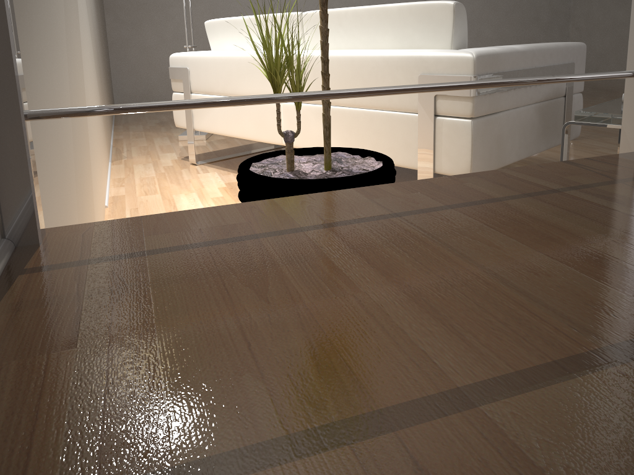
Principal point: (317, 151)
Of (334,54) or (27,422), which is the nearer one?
(27,422)

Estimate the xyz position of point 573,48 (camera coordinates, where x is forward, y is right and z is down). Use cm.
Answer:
(210, 99, -40)

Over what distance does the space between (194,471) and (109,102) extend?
422cm

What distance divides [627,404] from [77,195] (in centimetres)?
111

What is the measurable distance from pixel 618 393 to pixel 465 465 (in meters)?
0.10

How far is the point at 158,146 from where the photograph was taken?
3369mm

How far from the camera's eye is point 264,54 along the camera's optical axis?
4.02ft

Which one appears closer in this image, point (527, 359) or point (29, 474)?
point (29, 474)

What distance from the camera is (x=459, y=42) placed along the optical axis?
1.83 m

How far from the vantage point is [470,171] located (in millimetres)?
1669

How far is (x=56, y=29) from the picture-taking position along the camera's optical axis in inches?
42.8

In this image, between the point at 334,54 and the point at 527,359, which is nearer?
the point at 527,359

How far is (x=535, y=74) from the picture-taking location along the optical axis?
1874mm

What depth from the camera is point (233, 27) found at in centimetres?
262

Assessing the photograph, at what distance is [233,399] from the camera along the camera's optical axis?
27 cm

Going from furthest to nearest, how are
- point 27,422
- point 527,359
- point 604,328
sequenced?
point 604,328, point 527,359, point 27,422

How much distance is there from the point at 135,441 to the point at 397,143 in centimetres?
165

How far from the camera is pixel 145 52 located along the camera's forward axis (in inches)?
224

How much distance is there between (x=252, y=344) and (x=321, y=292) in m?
0.08

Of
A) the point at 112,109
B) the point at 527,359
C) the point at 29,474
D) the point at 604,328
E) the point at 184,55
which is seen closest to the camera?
the point at 29,474

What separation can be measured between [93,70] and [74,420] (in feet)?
7.30

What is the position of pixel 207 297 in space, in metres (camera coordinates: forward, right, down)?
(0.38, -0.08, 0.10)

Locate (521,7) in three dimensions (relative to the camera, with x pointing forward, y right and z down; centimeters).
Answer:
(716, 269, -189)
